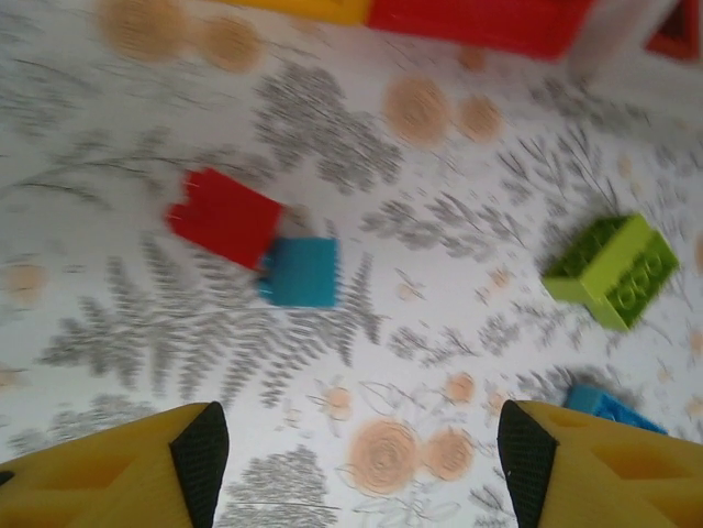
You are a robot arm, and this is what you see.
<question>Let's figure out how wide the long lime green brick is. I need it in centimeters.</question>
<answer>About 6.0 centimetres</answer>
